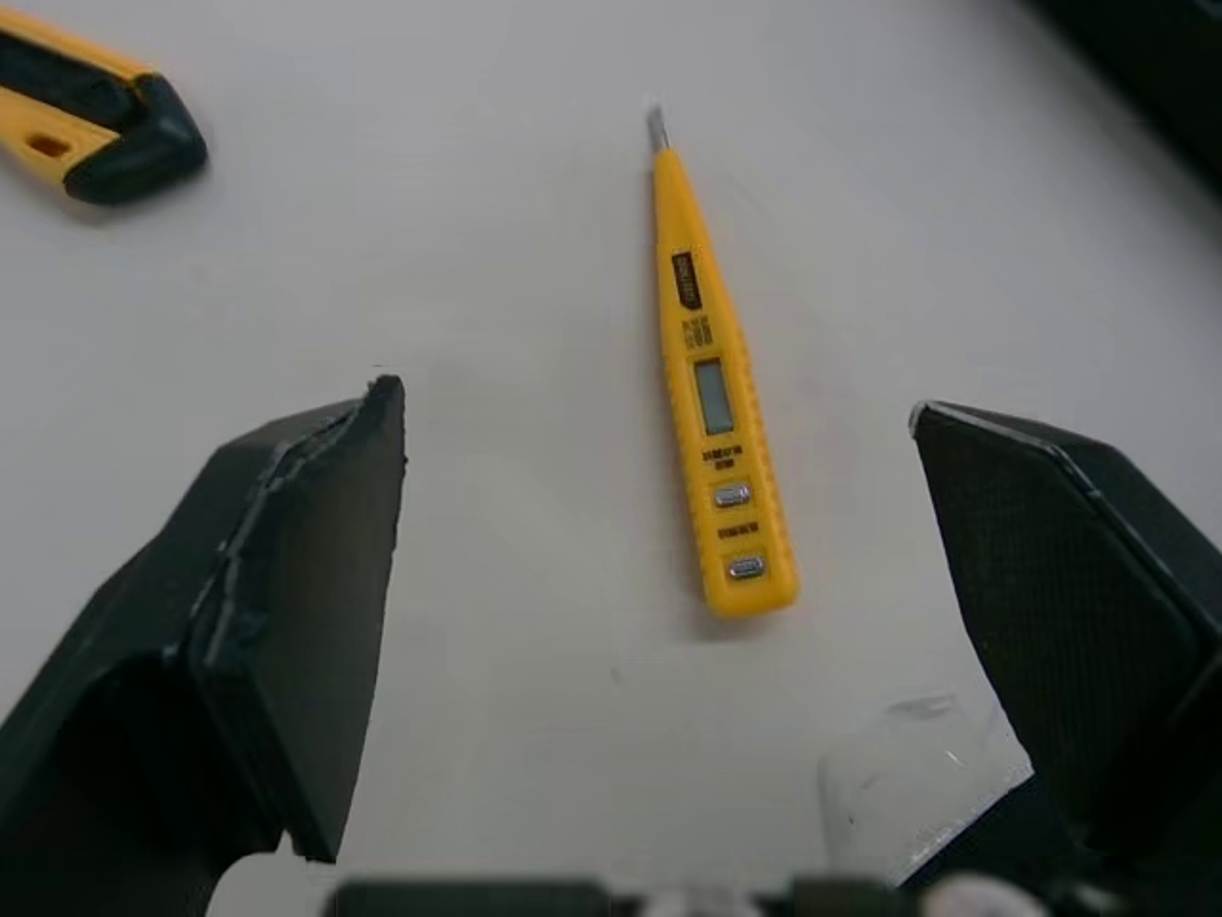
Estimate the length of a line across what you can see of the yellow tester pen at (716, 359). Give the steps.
True span ≈ 1.9 cm
Edges: (664, 371), (746, 353)
Span in the image = sqrt((746 - 664)^2 + (371 - 353)^2) = 84 px
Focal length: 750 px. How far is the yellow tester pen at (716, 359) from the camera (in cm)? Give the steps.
Depth = focal length * true span / span in the image = 750 * 1.9 / 84 = 17.0 cm
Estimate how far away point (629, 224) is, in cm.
19.1
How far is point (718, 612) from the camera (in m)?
0.152
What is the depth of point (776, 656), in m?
0.153
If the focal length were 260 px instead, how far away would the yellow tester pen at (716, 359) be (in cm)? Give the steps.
Depth = focal length * true span / span in the image = 260 * 1.9 / 84 = 5.9 cm
